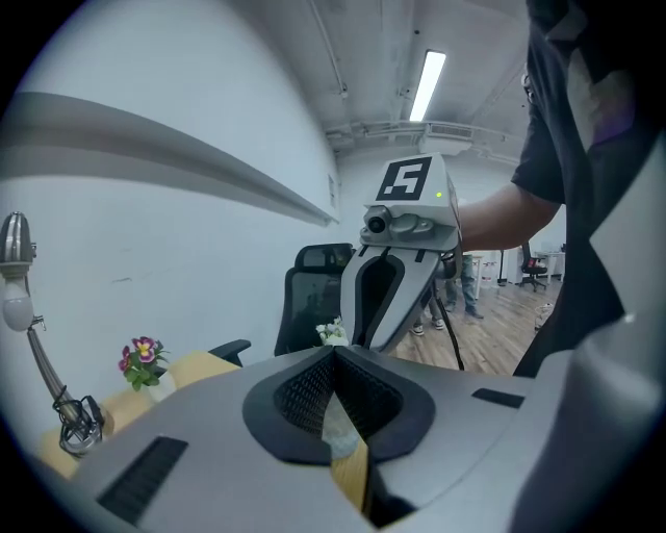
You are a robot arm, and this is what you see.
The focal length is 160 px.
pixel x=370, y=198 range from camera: 16 cm
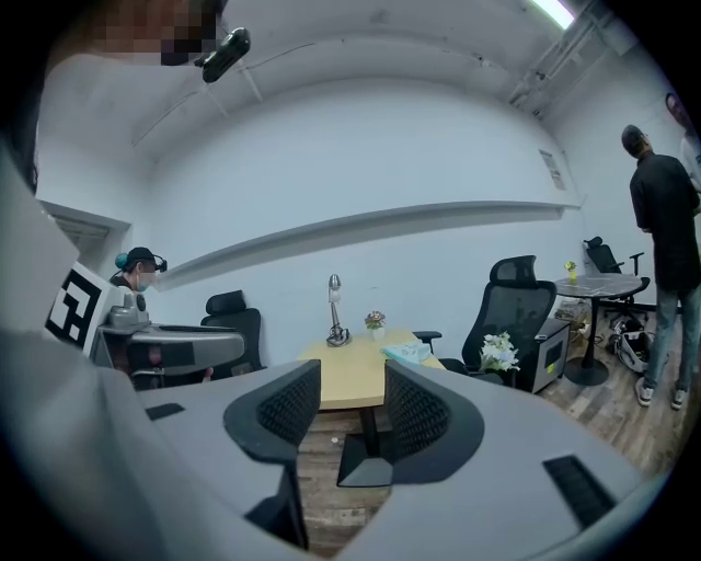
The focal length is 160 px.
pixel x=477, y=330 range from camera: 87 cm
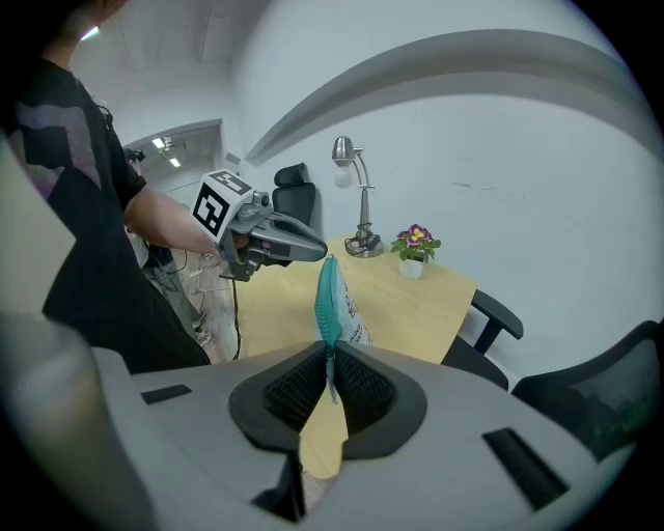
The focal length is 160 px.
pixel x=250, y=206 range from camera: 20 cm
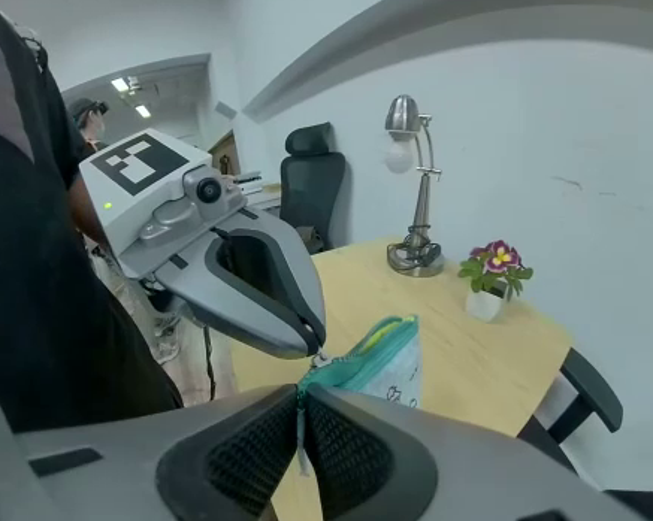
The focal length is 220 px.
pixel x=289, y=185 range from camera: 138 cm
